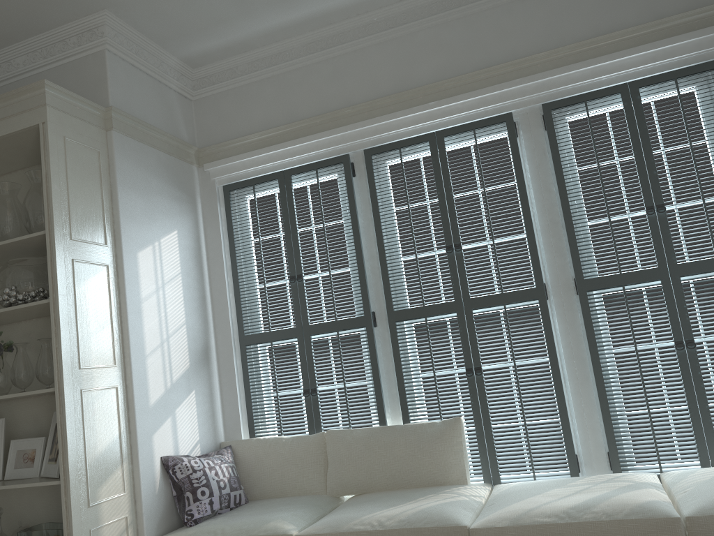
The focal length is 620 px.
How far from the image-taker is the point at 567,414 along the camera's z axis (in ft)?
10.2

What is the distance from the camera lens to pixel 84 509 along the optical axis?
271 cm

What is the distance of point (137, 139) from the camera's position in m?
3.46

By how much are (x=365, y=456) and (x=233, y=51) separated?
8.42 feet

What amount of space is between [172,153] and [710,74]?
2982mm

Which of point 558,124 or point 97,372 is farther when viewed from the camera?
point 558,124

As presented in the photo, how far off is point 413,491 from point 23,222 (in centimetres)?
236

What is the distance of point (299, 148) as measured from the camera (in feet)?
12.4

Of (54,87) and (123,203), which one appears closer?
(54,87)

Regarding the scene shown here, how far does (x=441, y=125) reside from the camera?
11.6 ft

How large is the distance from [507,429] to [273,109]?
2.35 meters

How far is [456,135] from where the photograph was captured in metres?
3.45

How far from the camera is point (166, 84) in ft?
12.6

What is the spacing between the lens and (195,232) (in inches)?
152

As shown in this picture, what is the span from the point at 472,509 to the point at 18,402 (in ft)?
7.89

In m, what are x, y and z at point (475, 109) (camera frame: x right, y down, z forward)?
(0.66, -0.88, 3.45)

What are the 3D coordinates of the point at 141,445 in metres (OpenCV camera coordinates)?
(-1.07, 0.88, 3.06)

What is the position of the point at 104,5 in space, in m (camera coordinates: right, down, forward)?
(-1.33, -1.38, 3.26)

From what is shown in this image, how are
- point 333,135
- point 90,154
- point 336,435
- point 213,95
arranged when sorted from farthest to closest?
1. point 213,95
2. point 333,135
3. point 336,435
4. point 90,154

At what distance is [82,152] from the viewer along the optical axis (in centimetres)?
310

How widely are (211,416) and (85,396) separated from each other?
96cm

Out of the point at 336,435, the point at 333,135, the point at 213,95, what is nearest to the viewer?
the point at 336,435

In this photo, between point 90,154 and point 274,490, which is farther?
point 274,490
